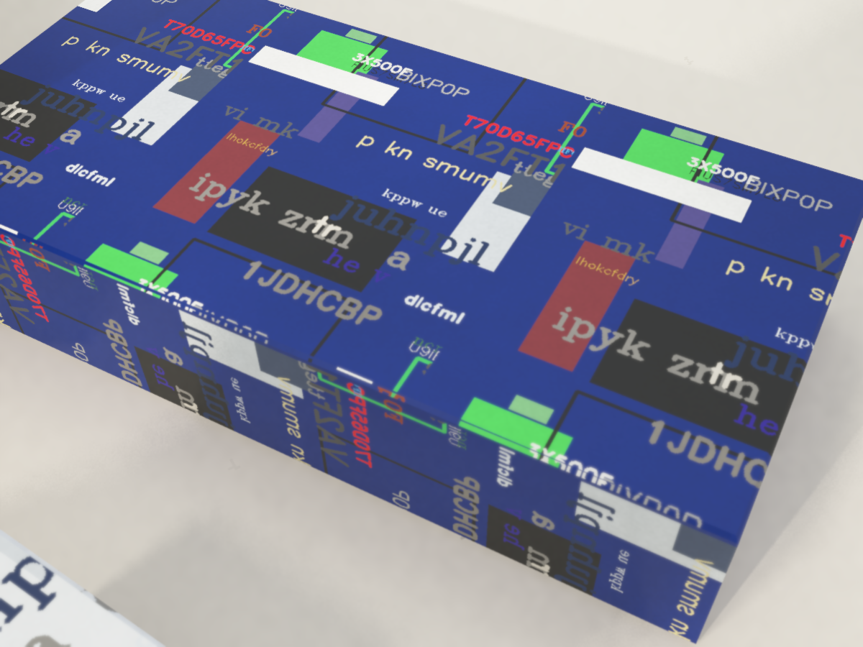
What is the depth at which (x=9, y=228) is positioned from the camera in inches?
8.10

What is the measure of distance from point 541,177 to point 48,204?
0.324ft

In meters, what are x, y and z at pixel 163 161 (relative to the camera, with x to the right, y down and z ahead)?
(-0.055, -0.034, 0.218)

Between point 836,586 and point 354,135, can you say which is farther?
point 354,135

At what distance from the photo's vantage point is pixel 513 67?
0.985 ft

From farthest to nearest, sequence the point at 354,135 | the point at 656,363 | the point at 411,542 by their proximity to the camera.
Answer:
the point at 354,135 → the point at 411,542 → the point at 656,363

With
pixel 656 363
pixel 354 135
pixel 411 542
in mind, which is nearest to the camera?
pixel 656 363

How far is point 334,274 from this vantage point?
0.645 feet

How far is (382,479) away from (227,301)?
45 mm

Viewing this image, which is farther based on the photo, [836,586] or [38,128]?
[38,128]

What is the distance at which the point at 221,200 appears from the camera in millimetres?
210

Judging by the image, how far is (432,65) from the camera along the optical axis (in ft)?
0.78

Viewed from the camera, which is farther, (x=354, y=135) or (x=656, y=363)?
(x=354, y=135)

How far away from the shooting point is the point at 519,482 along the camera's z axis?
178mm

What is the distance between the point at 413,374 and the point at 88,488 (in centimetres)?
7.6

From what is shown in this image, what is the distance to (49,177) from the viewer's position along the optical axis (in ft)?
0.71

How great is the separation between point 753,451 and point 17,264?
5.75 inches

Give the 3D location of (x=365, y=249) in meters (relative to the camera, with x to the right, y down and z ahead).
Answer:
(-0.013, -0.014, 0.201)

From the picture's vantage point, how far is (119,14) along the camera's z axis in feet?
0.83

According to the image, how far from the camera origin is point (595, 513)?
0.17 m

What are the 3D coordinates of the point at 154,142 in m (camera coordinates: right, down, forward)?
(-0.058, -0.038, 0.222)

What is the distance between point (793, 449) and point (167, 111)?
15.0 cm

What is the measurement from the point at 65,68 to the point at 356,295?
0.324ft
